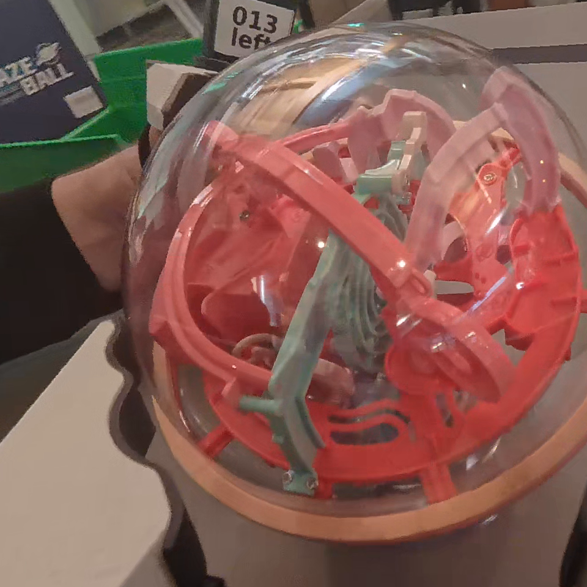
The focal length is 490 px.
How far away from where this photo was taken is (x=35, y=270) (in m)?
0.333

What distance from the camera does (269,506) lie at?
122 mm

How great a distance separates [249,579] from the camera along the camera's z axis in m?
0.203

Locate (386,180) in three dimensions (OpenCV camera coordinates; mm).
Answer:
(24, -26, 119)

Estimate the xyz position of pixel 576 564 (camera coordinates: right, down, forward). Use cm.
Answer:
(4.3, 4.1, 6.4)

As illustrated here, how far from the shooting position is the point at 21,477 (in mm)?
83

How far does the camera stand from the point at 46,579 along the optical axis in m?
0.066

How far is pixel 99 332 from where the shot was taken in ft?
0.400

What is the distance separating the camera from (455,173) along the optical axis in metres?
0.116

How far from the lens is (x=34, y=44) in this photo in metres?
0.778

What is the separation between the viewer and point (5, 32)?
2.484 ft

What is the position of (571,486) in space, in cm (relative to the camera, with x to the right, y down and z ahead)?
(11.5, 8.0, 17.8)
